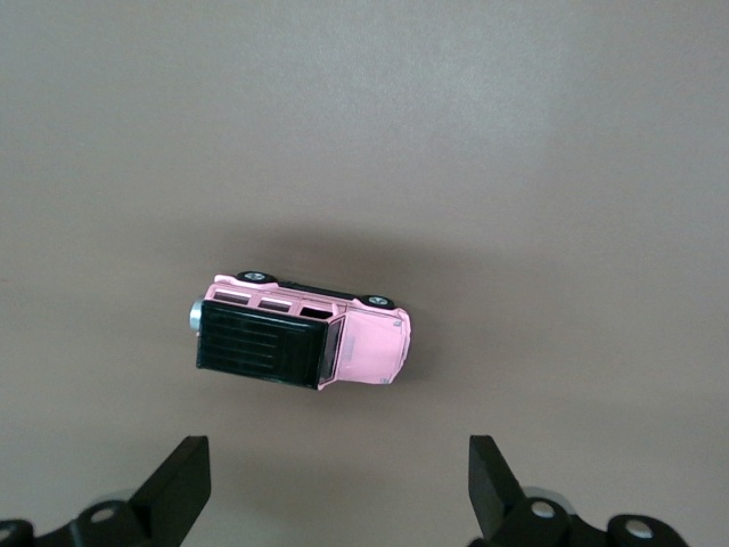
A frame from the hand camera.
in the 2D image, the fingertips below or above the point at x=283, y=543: above
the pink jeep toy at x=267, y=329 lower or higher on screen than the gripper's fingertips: higher
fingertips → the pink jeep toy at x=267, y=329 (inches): 3.9
